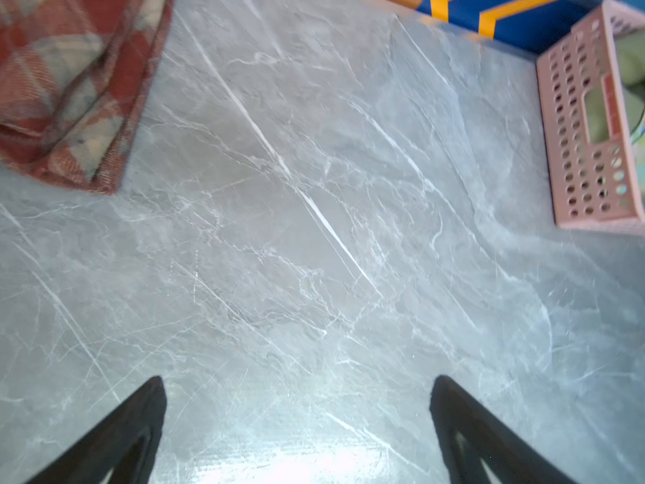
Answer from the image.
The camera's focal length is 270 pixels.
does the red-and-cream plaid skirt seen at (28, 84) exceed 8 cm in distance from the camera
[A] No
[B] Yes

B

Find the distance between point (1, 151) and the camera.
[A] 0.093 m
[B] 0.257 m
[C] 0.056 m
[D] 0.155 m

D

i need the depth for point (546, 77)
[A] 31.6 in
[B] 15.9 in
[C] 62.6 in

B

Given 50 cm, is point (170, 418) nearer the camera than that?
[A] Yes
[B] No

A

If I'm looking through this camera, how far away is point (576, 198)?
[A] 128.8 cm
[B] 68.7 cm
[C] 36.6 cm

C

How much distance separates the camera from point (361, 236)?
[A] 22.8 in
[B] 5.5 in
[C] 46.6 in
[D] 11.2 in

D

